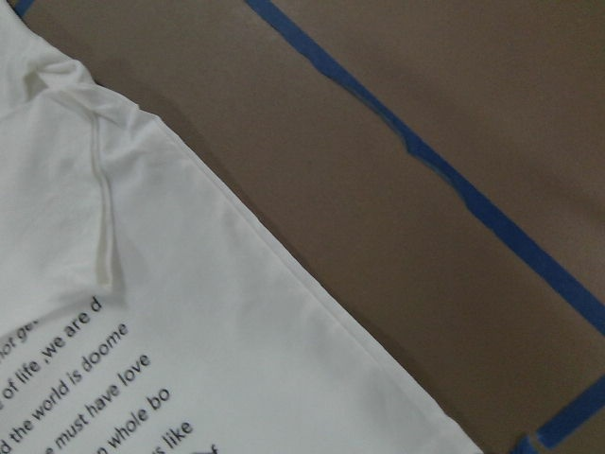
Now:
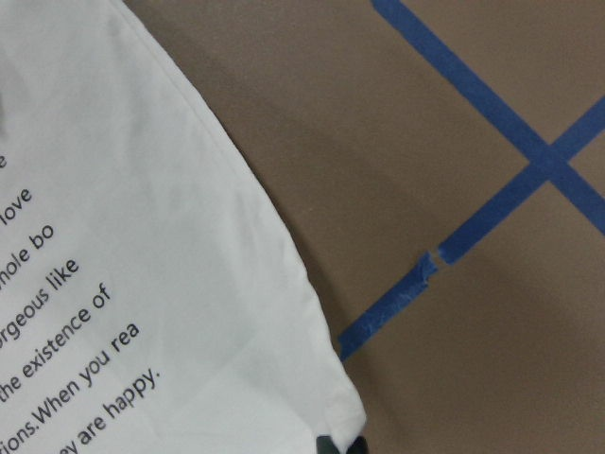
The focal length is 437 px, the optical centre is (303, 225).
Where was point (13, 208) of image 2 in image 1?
[135, 373]
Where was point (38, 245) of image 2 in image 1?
[158, 408]
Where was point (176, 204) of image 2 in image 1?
[284, 378]
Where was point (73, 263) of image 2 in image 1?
[187, 425]
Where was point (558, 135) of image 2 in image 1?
out of view
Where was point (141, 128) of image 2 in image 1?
[251, 307]
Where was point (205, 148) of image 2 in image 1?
[311, 329]
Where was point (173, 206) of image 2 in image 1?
[282, 380]
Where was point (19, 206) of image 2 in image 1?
[140, 371]
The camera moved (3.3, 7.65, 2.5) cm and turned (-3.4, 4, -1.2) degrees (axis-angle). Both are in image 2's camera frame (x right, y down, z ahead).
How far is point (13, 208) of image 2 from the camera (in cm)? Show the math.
Same point in image 1: (135, 373)
Lens distortion: small
Without the rotation = (135, 373) rotated by (3.4, -4, 1.2) degrees = (100, 345)
Shift in y = 345 − 208 = 137 px
Pixels from centre = 345 − 225 = 120 px
Depth = (focal length × move down − pixels from centre × move ahead) ÷ shift = (437 × 7.65 − 120 × 2.5) ÷ 137 = (3343.05 − 300) ÷ 137 = 3043.05 ÷ 137 = 22.2 cm
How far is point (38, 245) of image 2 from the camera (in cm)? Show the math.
Same point in image 1: (158, 408)
Lens distortion: small
Without the rotation = (158, 408) rotated by (3.4, -4, 1.2) degrees = (123, 379)
Shift in y = 379 − 245 = 134 px
Pixels from centre = 379 − 225 = 154 px
Depth = (focal length × move down − pixels from centre × move ahead) ÷ shift = (437 × 7.65 − 154 × 2.5) ÷ 134 = (3343.05 − 385) ÷ 134 = 2958.05 ÷ 134 = 22.1 cm
